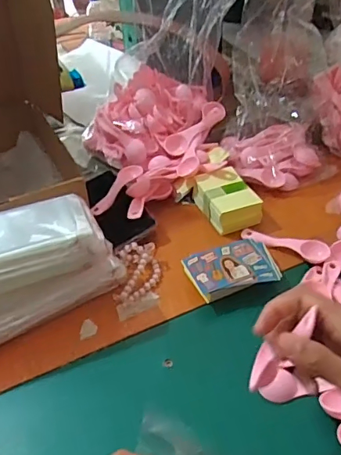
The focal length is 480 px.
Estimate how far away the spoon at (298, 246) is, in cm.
60.6
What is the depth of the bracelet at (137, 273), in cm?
57.2
